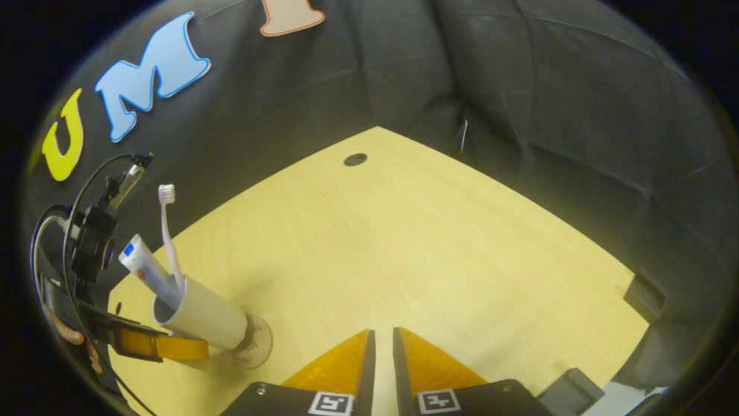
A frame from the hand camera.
The yellow wooden desktop at x=427, y=253 sits 28.4 centimeters from the camera.
The distance from the camera to the round wooden coaster at x=259, y=344 is 22.5 centimeters.
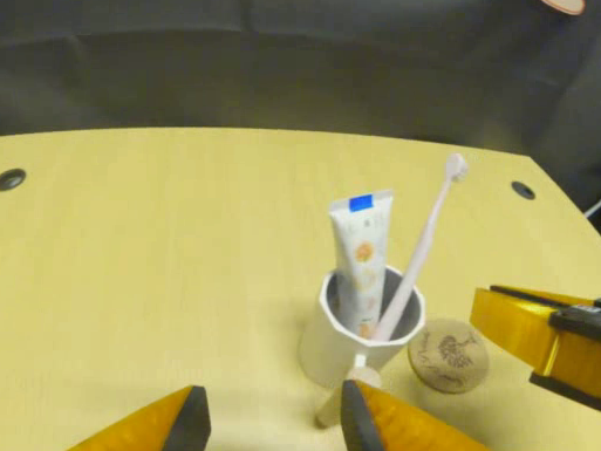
The cup at x=348, y=346 sits 24.5 centimeters from the camera.
The distance from the camera to the point at x=557, y=438 is 26.7 centimeters.
